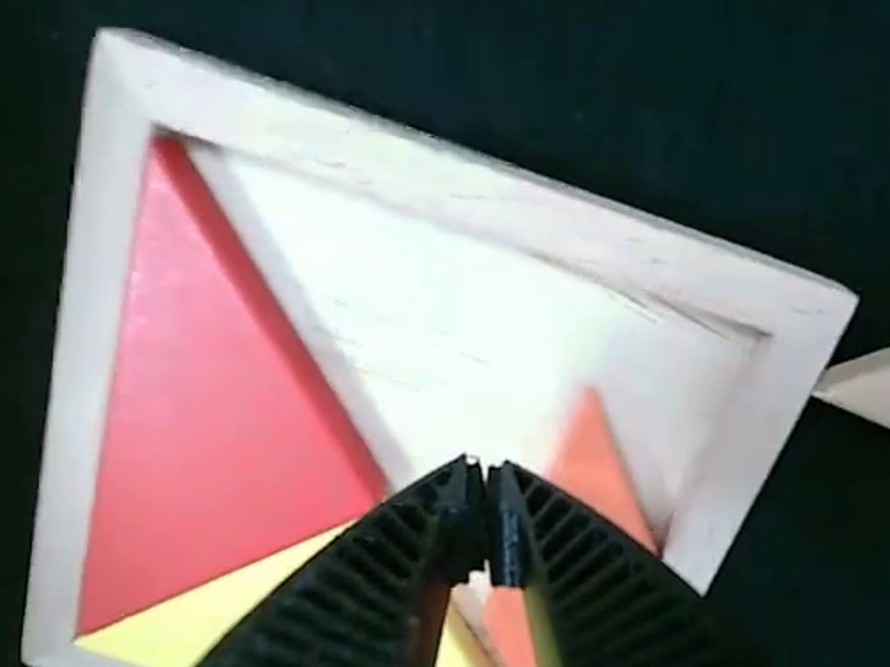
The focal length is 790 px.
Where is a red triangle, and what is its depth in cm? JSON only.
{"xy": [212, 410], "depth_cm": 14.1}
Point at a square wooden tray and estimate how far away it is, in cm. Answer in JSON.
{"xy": [477, 202], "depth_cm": 12.7}
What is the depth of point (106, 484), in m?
0.15
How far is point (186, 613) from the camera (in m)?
0.16
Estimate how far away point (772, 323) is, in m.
0.13
